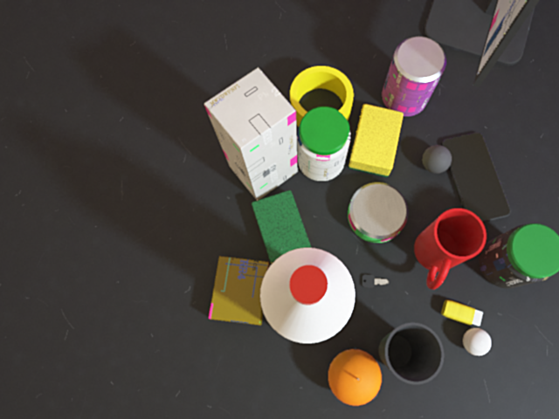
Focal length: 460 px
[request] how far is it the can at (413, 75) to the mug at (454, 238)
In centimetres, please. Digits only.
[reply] 24.3
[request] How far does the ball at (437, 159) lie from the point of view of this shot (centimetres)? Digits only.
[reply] 66.2
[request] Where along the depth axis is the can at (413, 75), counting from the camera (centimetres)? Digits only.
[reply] 62.4
